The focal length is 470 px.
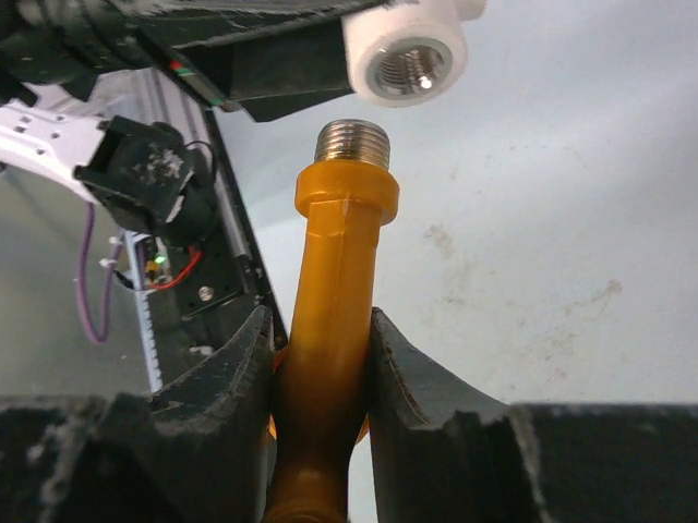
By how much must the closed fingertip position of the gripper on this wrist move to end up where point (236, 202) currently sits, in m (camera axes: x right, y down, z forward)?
(-0.118, -0.085, 0.374)

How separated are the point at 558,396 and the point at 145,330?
0.39m

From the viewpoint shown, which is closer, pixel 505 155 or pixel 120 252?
pixel 505 155

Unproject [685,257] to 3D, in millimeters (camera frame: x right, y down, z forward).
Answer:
(266, -3, 384)

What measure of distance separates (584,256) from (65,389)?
513mm

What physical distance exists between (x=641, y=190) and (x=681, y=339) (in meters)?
0.13

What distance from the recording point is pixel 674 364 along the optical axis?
35.7 centimetres

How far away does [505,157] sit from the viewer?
455 mm

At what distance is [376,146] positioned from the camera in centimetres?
12.1

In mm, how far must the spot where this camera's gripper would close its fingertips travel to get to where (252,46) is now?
123

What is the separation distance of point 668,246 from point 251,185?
0.39 metres

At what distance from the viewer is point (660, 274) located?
1.257 ft

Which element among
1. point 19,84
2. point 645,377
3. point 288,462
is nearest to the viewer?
point 288,462

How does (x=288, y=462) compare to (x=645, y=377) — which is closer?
(x=288, y=462)

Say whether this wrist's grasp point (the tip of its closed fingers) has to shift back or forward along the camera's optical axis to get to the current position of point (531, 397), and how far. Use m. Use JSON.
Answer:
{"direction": "forward", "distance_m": 0.221}

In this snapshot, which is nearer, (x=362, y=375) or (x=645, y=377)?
(x=362, y=375)

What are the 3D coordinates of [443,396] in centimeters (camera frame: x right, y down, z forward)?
(1.6, 2.3, 8.1)

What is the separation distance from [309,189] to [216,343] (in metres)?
0.36

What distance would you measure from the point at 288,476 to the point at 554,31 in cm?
54.0

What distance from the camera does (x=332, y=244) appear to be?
0.371 ft

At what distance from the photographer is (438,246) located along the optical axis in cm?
43.6

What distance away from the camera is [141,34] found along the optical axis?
0.17 m

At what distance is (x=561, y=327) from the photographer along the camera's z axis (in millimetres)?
385

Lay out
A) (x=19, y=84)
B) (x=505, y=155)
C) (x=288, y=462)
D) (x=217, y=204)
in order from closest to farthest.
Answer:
(x=288, y=462)
(x=19, y=84)
(x=505, y=155)
(x=217, y=204)

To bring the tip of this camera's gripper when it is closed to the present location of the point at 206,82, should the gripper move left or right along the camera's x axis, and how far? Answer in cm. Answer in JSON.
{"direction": "left", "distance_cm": 4.9}

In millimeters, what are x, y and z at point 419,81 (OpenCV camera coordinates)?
(23, -60, 158)

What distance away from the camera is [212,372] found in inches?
3.66
